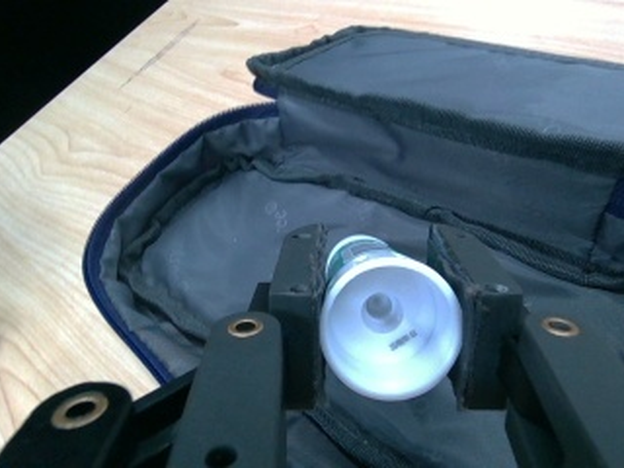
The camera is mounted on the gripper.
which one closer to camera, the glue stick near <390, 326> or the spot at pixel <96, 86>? the glue stick near <390, 326>
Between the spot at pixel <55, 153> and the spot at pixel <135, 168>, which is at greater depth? the spot at pixel <55, 153>
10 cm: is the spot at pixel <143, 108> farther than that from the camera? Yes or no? yes
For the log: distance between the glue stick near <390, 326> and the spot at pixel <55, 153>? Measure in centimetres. 33.5 cm
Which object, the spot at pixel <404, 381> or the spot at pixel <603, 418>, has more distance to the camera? the spot at pixel <404, 381>
